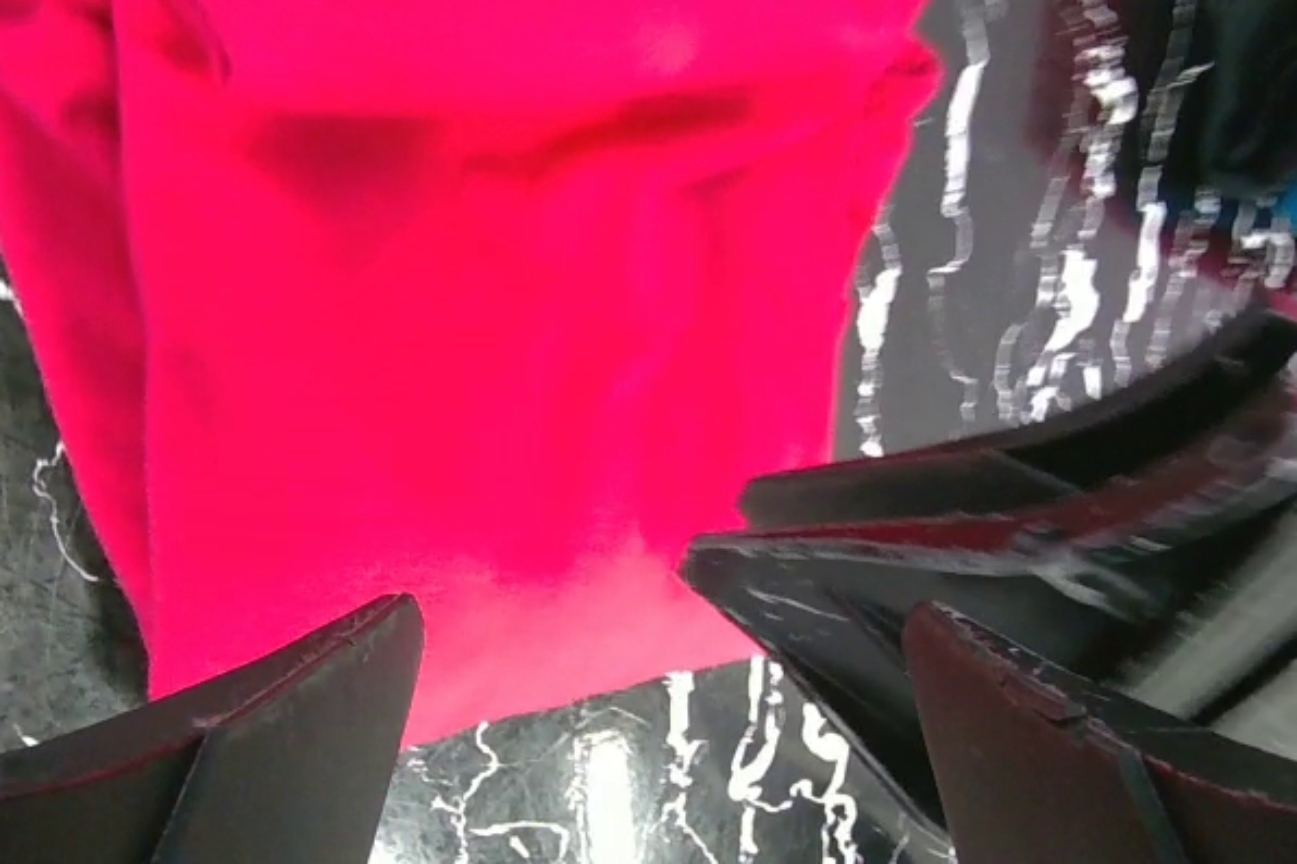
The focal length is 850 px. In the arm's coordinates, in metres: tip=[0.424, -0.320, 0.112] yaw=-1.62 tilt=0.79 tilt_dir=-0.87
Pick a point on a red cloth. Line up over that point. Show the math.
Red cloth: at (431, 288)
Spot straight below the gripper: (480, 498)
Error right in the picture ≈ -0.006 m
Error up in the picture ≈ 0.050 m
Picture right, in the arm's axes = (cos(yaw), sin(yaw)) = (cos(-1.62), sin(-1.62)) = (-0.049, -0.999)
Picture up, in the arm's axes = (-sin(yaw), cos(yaw)) = (0.999, -0.049)
Move = error right × picture right + error up × picture up = -0.006 × (-0.049, -0.999) + 0.050 × (0.999, -0.049) = (0.050, 0.004) m
Target = tip + move = (0.424, -0.320) + (0.050, 0.004) = (0.474, -0.316) m
Length of the move = √(0.050² + 0.004²) = 0.050 m
Lined up already (within 0.02 m)? 0.050 ≥ 0.02, so no
